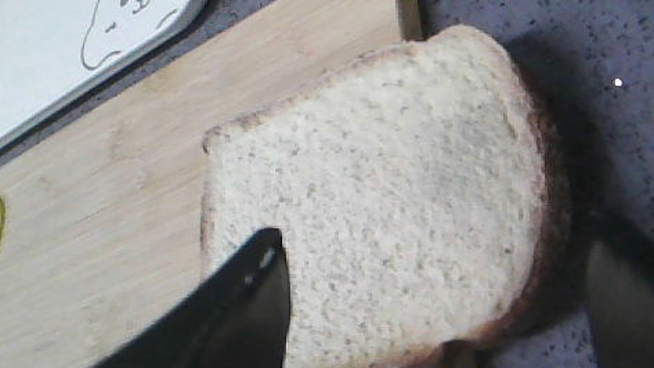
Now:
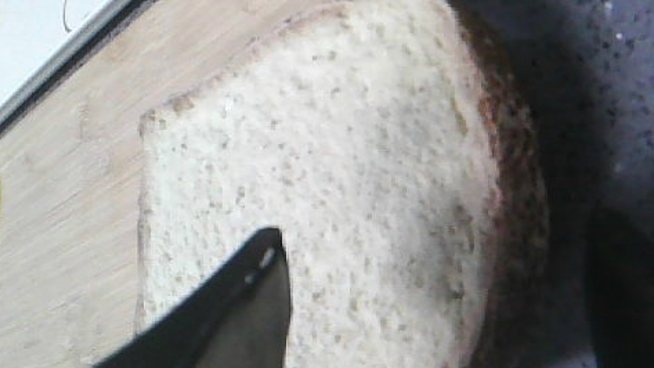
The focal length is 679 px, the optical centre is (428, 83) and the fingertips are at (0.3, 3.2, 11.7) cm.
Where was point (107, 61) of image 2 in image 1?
[145, 91]
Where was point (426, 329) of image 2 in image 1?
[483, 277]
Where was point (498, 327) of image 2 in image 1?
[542, 270]
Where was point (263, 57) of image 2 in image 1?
[335, 84]
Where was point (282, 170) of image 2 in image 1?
[353, 170]
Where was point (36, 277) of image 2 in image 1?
[52, 285]
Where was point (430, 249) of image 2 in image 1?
[486, 220]
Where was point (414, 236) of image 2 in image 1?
[473, 211]
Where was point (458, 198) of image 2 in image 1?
[510, 183]
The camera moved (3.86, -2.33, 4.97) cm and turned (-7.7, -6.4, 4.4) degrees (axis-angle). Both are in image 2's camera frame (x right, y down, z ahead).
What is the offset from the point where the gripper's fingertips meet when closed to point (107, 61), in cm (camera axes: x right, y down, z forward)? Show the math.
In image 1: (145, 91)
Lens distortion: small
Corrected for the turn = (145, 91) rotated by (7.7, 6.4, -4.4) degrees = (227, 19)
Shift in x = 227 - 107 = 120 px
Pixels from centre = 227 - 428 = -201 px
Depth = (focal length * move right - pixels from centre * move ahead) / shift = (679 * 3.86 - (-201) * 4.97) / 120 = (2620.94 - (-998.97)) / 120 = 3619.91 / 120 = 30.2 cm
Right of the camera = (x - centre x) * depth / focal length = (107 - 428) * 30.2 / 679 = -14.3 cm
Down from the camera = (y - centre y) * depth / focal length = (61 - 83) * 30.2 / 679 = -1.0 cm
Offset = (right, down, depth) - fingertips = (-14.3, -1.0, 30.2) - (0.3, 3.2, 11.7) = (-14.6, -4.2, 18.5) cm
Would the fingertips close on that exact spot? no
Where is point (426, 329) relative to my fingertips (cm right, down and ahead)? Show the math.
In image 1: (483, 277)
Lens distortion: small
Corrected for the turn = (483, 277) rotated by (7.7, 6.4, -4.4) degrees = (569, 176)
Shift in y = 176 - 329 = -153 px
Pixels from centre = 176 - 83 = 93 px
Depth = (focal length * move down - pixels from centre * move ahead) / shift = (679 * (-2.33) - 93 * 4.97) / (-153) = (-1582.07 - 462.21) / (-153) = -2044.28 / (-153) = 13.4 cm
Right of the camera = (x - centre x) * depth / focal length = (426 - 428) * 13.4 / 679 = 0.0 cm
Down from the camera = (y - centre y) * depth / focal length = (329 - 83) * 13.4 / 679 = 4.9 cm
Offset = (right, down, depth) - fingertips = (0.0, 4.9, 13.4) - (0.3, 3.2, 11.7) = (-0.3, 1.7, 1.7) cm
Would the fingertips close on that exact spot? no
